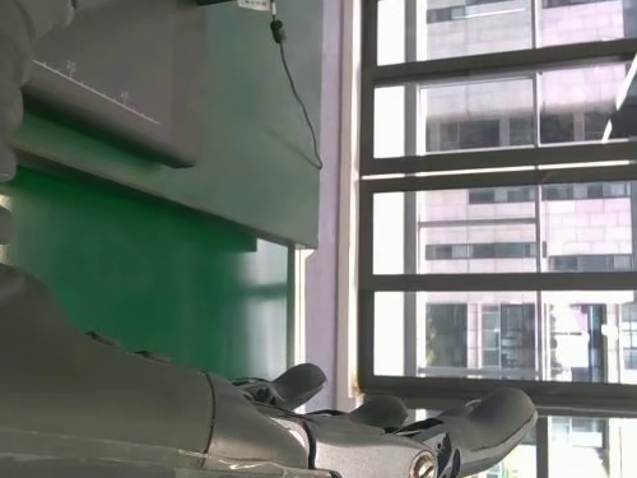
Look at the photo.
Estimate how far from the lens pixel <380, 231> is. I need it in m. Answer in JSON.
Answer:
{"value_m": 2.94}
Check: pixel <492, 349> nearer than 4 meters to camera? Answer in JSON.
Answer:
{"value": true}
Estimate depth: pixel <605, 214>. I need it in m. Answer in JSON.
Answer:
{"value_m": 2.47}
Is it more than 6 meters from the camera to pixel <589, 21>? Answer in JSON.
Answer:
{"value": false}
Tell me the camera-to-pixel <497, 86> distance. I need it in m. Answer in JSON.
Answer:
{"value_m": 2.84}
